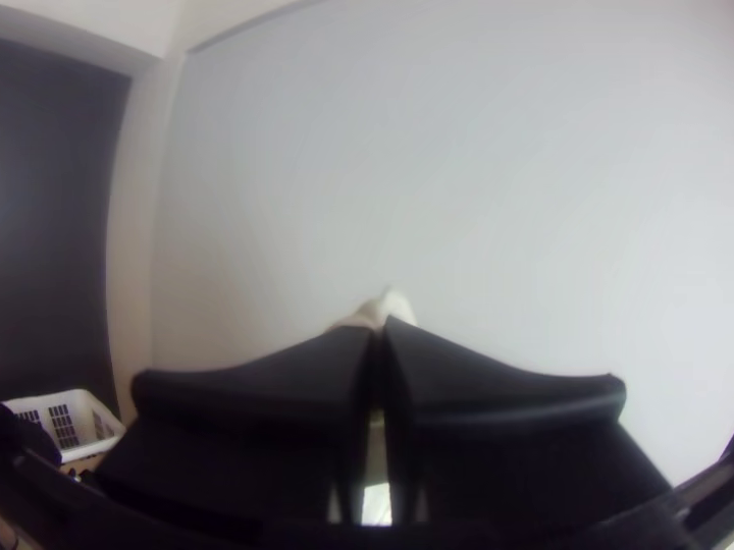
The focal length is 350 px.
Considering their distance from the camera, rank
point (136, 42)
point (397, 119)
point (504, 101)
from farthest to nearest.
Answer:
point (136, 42)
point (397, 119)
point (504, 101)

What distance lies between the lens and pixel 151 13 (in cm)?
92.8

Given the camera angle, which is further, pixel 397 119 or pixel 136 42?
pixel 136 42

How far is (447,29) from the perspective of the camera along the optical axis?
53.7cm

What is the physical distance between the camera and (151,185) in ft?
3.548

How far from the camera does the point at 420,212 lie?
0.599m

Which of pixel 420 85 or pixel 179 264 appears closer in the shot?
pixel 420 85

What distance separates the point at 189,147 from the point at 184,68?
1.182ft

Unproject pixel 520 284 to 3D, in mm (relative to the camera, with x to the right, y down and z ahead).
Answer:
(247, 20, 529)

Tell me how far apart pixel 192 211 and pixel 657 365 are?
1.170 meters

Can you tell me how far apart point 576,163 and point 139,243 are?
139.2cm

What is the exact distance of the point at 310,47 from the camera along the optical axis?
69.1cm

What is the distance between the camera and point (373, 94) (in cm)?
62.4

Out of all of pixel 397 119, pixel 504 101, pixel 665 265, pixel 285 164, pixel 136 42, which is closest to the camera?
pixel 665 265

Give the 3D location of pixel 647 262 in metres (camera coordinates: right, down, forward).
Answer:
(0.444, -0.005, 0.426)

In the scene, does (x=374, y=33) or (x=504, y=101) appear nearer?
(x=504, y=101)

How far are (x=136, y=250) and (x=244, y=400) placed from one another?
56.21 inches

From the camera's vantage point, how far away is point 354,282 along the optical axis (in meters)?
0.673

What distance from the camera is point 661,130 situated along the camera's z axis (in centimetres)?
38.6

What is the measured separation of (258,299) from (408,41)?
2.159 feet

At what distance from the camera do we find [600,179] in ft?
1.478

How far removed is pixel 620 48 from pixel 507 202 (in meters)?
0.368

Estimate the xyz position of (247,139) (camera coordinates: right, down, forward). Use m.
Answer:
(-0.306, -0.335, 0.798)
